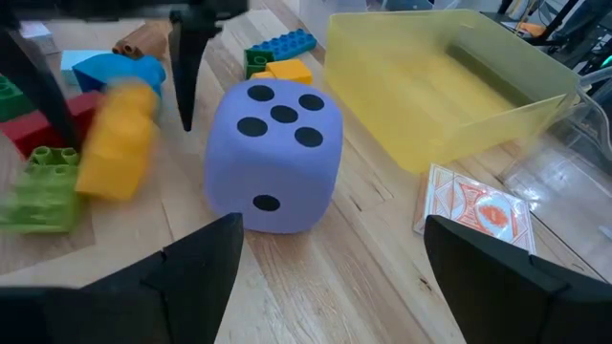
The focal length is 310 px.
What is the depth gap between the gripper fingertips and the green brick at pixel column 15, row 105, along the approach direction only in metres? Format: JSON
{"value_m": 0.14}
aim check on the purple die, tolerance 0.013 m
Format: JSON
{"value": false}
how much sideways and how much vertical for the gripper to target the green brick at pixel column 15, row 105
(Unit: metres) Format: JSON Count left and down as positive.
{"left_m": 0.23, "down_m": -0.02}
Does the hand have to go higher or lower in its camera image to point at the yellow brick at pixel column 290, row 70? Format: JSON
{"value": "up"}
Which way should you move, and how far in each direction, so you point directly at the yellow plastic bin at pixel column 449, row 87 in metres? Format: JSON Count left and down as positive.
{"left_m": -0.18, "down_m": -0.02}
